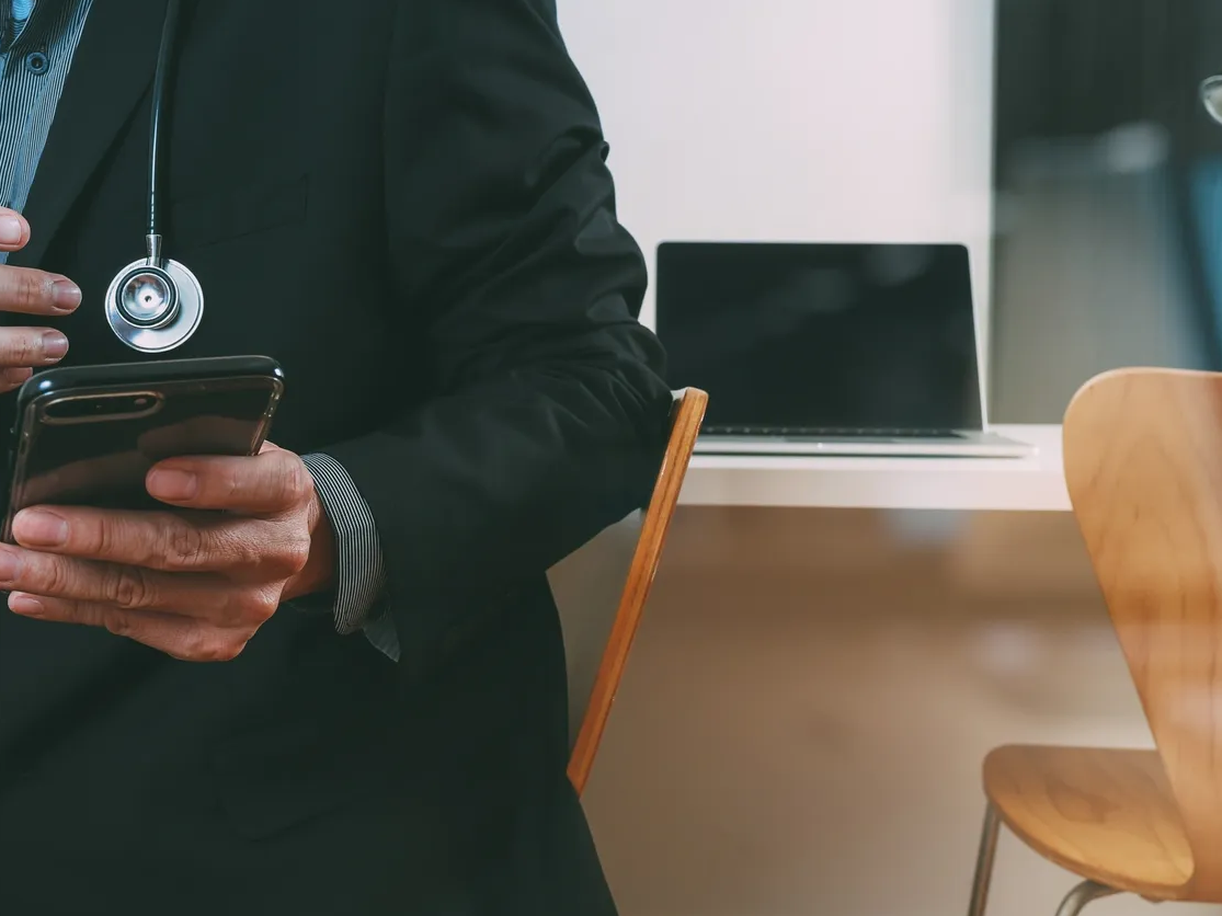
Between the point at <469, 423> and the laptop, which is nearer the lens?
the point at <469, 423>
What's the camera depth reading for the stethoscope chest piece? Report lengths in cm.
roughly 63.6 centimetres
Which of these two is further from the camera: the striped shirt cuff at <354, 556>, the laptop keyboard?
the laptop keyboard
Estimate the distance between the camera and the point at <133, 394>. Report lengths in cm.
roughly 44.9 centimetres
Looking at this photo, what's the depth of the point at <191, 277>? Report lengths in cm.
roughly 64.1 centimetres
